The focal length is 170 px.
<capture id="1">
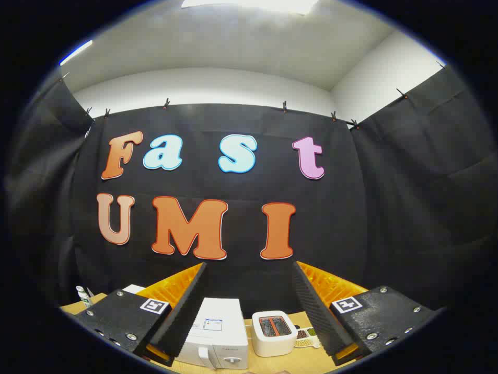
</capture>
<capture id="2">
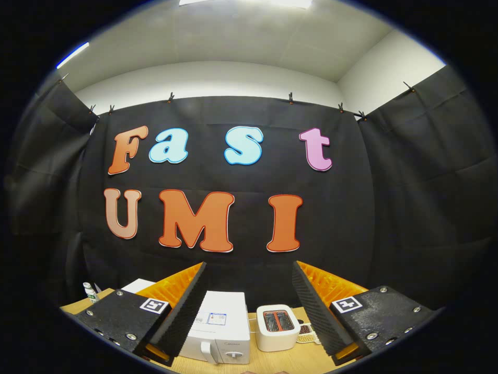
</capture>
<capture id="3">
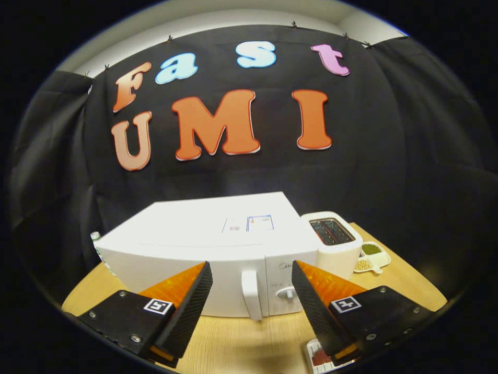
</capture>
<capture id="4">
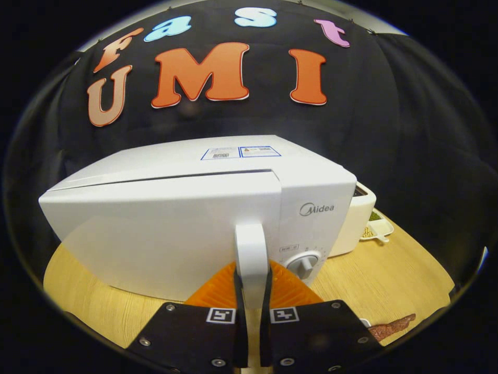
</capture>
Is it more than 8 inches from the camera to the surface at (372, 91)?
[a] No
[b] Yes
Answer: [b]
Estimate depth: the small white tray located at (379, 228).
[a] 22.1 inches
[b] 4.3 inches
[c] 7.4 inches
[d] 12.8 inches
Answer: [d]
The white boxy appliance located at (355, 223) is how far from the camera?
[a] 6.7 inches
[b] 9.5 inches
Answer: [b]
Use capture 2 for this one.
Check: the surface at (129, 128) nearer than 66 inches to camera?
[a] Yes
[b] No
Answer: [a]
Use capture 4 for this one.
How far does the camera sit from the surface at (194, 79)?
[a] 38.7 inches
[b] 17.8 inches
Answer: [b]
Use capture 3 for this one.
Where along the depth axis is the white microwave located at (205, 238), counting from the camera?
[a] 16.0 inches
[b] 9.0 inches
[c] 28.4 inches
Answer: [b]
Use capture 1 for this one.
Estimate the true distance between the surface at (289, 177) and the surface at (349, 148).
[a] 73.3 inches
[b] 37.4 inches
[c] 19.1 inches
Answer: [c]
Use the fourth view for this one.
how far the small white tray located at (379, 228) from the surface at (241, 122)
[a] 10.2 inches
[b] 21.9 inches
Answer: [b]
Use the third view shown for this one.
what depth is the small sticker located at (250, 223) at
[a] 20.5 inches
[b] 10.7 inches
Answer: [b]
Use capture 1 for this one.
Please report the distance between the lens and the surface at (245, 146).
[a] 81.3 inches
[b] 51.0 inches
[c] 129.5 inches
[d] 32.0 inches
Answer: [d]
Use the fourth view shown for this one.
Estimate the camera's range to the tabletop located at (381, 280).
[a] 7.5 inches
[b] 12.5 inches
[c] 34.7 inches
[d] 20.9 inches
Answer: [a]
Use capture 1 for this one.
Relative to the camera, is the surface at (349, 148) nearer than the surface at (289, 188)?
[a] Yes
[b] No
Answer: [b]
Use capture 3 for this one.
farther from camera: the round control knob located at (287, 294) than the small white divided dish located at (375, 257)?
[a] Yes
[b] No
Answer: [b]
